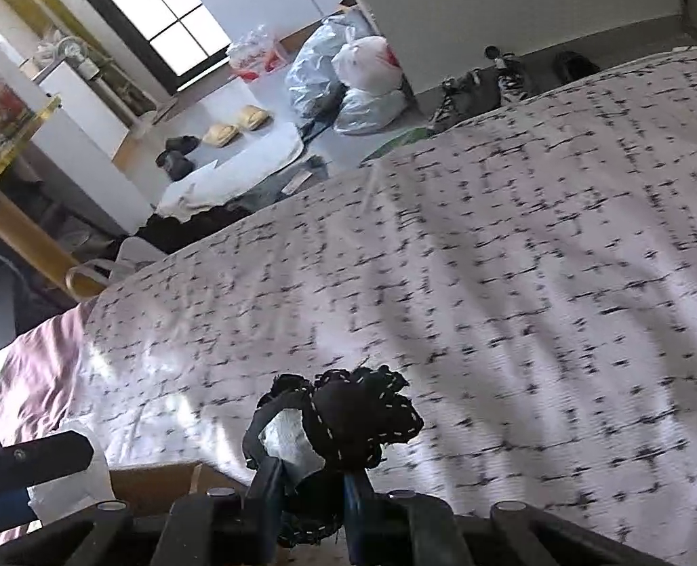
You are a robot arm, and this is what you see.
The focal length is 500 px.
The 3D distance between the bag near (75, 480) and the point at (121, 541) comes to 5 in.
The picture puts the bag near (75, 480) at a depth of 7 in.
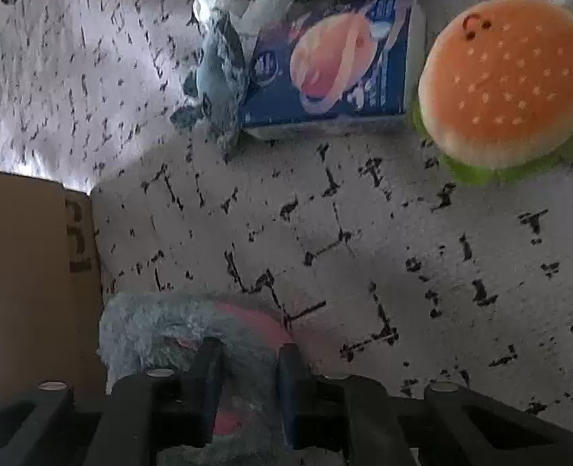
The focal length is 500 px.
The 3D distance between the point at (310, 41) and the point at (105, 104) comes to 7 in.
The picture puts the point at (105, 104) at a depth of 12 in.
